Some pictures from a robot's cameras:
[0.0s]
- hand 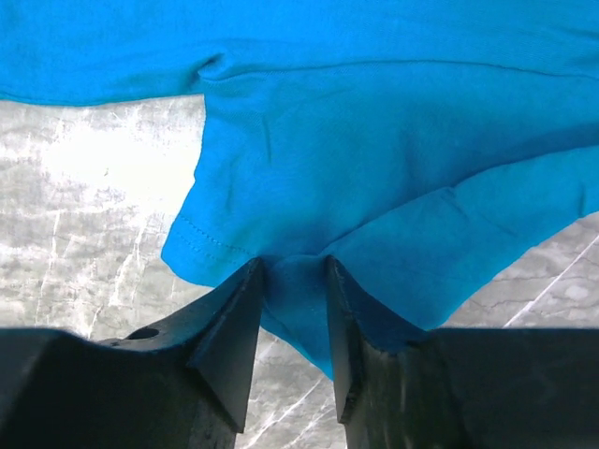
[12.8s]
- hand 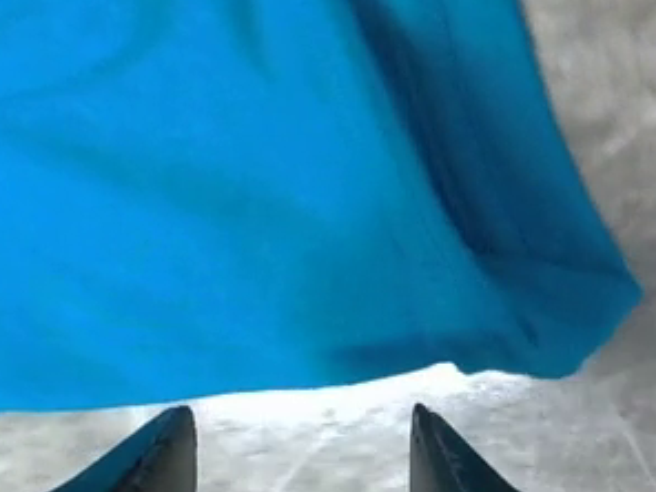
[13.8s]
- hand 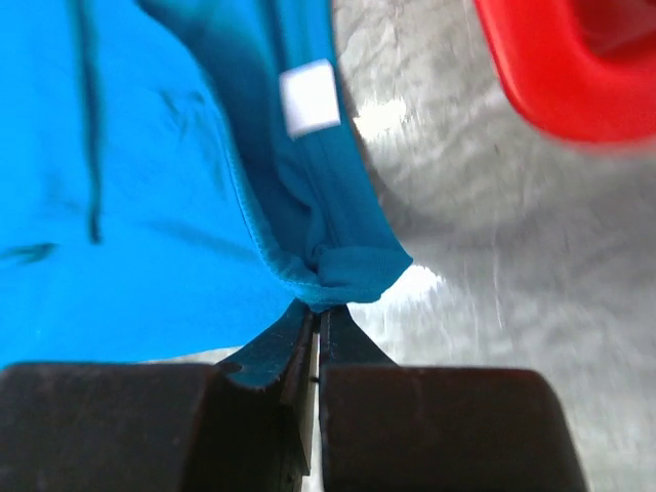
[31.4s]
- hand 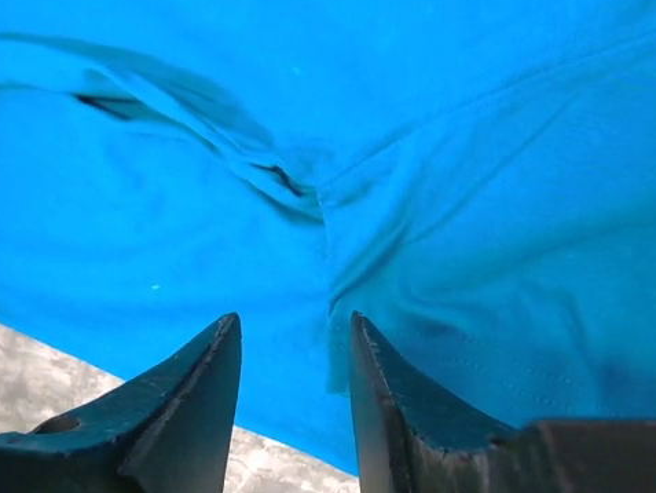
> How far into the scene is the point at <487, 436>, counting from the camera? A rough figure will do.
Somewhere near 71 mm.
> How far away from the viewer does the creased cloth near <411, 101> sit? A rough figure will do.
It's 177 mm away.
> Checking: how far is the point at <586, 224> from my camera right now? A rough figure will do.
Somewhere near 161 mm.
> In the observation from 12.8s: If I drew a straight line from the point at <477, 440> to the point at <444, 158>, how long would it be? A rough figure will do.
About 60 mm apart.
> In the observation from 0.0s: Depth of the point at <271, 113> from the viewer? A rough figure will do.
I'd estimate 129 mm.
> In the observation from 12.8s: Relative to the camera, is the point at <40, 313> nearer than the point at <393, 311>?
no
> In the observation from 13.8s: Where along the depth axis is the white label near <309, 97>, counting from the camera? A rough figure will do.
Depth: 166 mm.
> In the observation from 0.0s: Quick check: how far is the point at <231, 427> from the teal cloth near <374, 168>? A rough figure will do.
Estimated: 95 mm.
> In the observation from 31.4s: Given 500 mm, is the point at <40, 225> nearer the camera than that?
yes
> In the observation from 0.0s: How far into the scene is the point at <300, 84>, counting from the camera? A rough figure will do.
127 mm or so.
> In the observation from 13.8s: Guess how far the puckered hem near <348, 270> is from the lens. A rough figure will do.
About 154 mm from the camera.
